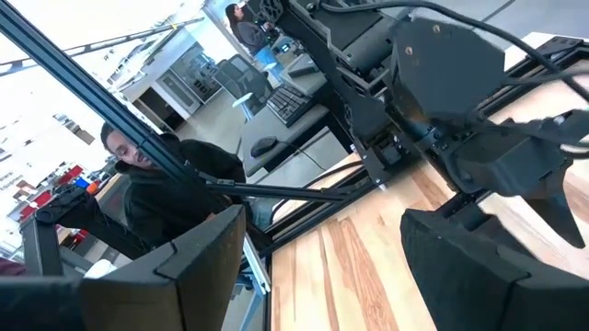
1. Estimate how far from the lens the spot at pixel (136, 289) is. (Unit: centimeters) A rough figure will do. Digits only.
5
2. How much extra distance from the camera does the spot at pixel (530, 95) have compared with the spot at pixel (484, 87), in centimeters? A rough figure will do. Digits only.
35
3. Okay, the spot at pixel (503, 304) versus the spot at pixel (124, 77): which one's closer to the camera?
spot at pixel (503, 304)
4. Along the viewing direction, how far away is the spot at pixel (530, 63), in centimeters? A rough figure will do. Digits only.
58
